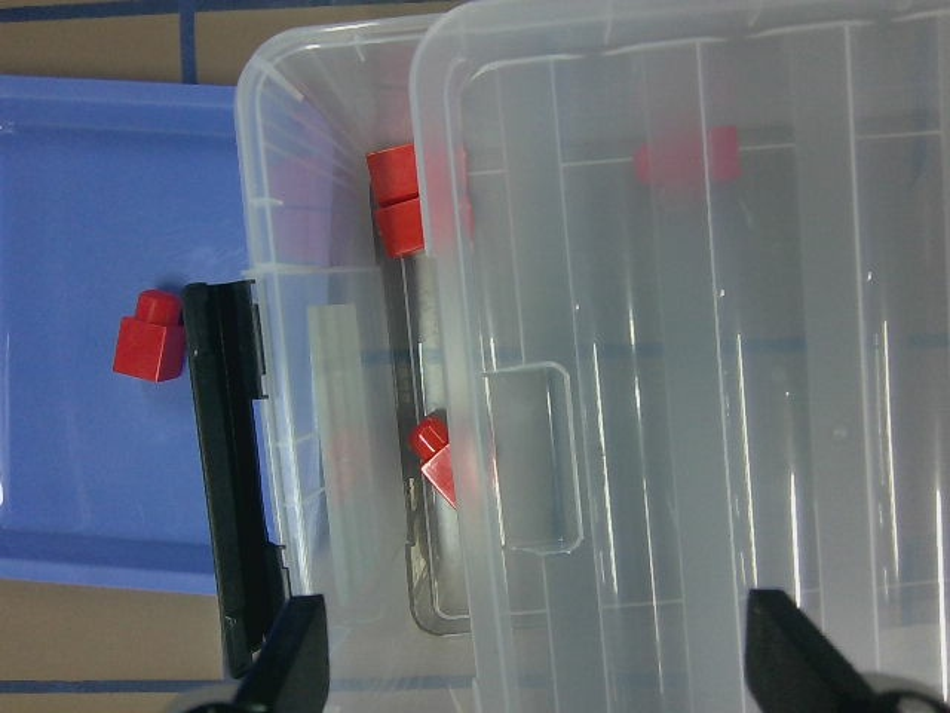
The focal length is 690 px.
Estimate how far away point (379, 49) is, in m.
0.29
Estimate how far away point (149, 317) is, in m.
0.45
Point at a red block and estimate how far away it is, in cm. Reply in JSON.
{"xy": [150, 349], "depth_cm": 44.1}
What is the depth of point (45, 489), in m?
0.49
